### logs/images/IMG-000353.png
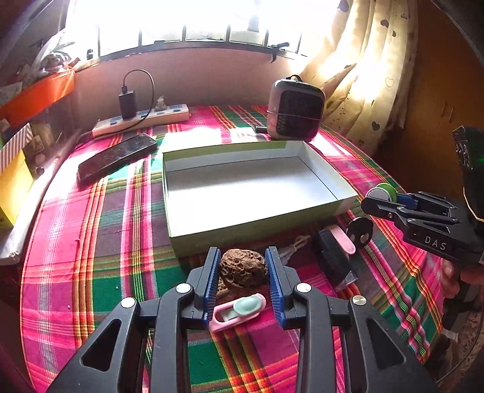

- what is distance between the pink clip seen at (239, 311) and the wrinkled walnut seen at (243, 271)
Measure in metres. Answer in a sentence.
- The straight-line distance between the pink clip seen at (239, 311) and the wrinkled walnut seen at (243, 271) is 0.056m.
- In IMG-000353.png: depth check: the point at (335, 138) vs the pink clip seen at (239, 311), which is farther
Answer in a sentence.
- Of the point at (335, 138) and the pink clip seen at (239, 311), the more distant from the viewpoint is the point at (335, 138).
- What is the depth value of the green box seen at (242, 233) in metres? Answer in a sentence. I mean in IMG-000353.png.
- The estimated depth of the green box seen at (242, 233) from the camera is 0.177m.
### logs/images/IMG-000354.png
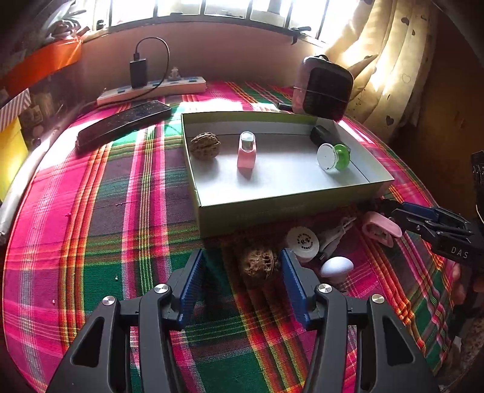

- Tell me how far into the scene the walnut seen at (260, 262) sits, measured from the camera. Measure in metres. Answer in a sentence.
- The walnut seen at (260, 262) appears at a camera distance of 0.109m.
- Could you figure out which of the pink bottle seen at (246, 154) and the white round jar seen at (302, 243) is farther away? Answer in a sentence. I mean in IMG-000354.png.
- Of the pink bottle seen at (246, 154) and the white round jar seen at (302, 243), the more remote from the camera is the pink bottle.
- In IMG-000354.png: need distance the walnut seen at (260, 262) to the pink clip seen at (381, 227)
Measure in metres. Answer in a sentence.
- The straight-line distance between the walnut seen at (260, 262) and the pink clip seen at (381, 227) is 0.130m.
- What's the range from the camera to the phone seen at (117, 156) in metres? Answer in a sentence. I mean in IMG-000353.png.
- The image puts the phone seen at (117, 156) at a depth of 0.268m.
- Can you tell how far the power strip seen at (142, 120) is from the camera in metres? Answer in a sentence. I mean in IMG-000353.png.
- The camera is separated from the power strip seen at (142, 120) by 0.361m.
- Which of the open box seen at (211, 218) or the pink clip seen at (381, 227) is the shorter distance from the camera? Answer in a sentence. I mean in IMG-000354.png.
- Of the open box seen at (211, 218) and the pink clip seen at (381, 227), the camera is closer to the open box.
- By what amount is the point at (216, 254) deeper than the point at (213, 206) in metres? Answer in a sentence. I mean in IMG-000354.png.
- The range offset of the point at (216, 254) beyond the point at (213, 206) is 0.022m.
